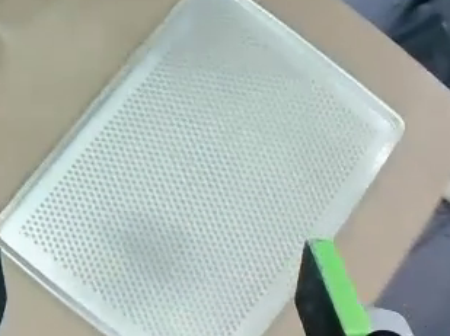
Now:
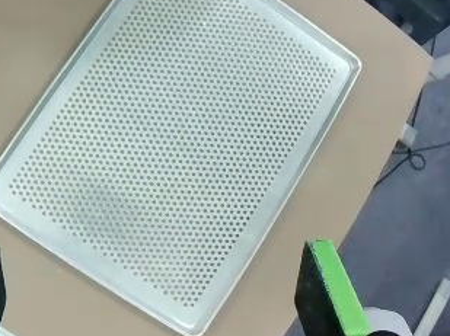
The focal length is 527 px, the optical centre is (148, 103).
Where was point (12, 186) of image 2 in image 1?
[25, 228]
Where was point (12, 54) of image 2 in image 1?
[38, 92]
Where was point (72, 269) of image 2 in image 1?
[81, 318]
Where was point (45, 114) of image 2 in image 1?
[67, 156]
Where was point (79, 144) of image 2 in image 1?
[99, 190]
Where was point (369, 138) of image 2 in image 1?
[406, 203]
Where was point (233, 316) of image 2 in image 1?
out of view
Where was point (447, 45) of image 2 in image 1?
out of view
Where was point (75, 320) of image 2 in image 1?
out of view
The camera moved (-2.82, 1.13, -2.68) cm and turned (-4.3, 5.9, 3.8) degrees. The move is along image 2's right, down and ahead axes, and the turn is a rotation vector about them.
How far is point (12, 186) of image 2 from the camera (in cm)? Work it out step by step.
Same point in image 1: (25, 228)
Lens distortion: too large to triangulate
Depth: about 58.4 cm
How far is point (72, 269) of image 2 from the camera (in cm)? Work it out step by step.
Same point in image 1: (81, 318)
Lens distortion: too large to triangulate
Depth: about 57.9 cm
